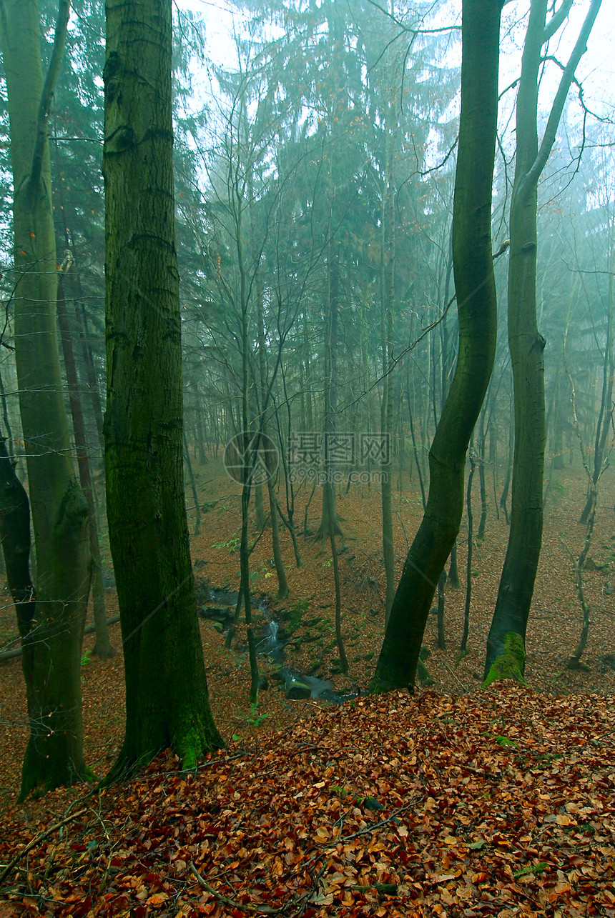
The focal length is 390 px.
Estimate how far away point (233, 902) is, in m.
1.50
